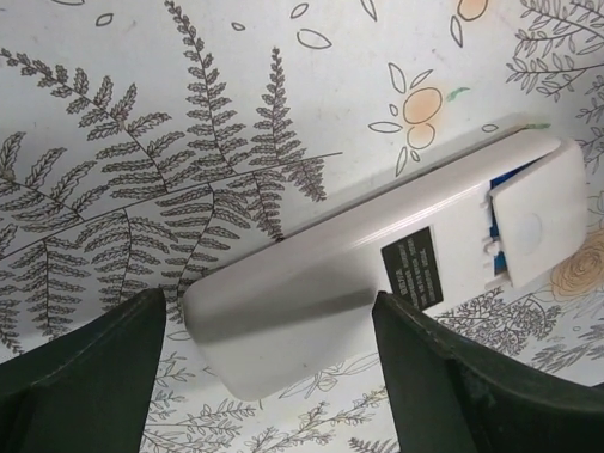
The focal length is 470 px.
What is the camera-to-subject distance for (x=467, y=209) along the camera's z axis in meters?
0.15

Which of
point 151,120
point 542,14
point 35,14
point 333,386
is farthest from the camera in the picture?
point 333,386

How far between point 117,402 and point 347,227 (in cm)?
7.9

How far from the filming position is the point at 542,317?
228 mm

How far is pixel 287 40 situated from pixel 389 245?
0.07 m

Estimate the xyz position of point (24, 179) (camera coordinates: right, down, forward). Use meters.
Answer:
(-0.072, -0.012, 0.118)

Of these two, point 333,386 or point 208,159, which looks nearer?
point 208,159

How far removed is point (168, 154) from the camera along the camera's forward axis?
12.7 cm

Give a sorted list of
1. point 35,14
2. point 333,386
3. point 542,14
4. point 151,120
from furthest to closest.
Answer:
1. point 333,386
2. point 542,14
3. point 151,120
4. point 35,14

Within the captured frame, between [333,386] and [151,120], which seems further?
[333,386]

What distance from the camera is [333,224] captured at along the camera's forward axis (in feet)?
0.48

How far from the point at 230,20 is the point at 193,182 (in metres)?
0.04

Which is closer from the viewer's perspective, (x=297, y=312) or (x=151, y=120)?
(x=151, y=120)

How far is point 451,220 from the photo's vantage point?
0.15m

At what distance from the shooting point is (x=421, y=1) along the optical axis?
0.419 ft

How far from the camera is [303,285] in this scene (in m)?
0.14

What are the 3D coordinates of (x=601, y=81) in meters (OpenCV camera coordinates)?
(0.099, -0.048, 0.162)

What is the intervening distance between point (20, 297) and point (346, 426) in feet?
0.52

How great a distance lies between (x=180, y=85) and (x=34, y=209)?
5.2cm

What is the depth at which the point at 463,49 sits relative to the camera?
0.14 m

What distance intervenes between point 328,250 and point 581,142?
4.15 inches

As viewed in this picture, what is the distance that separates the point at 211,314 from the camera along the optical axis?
13.8 cm

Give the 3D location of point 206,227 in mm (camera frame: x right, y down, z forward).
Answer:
(-29, 0, 143)
